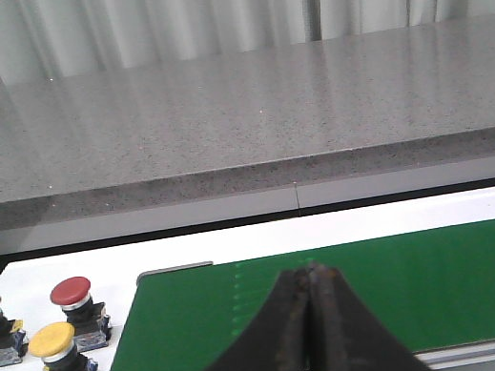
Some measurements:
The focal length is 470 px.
the red button width (centimeters): 3.5
the red button camera distance (centimeters): 47.0
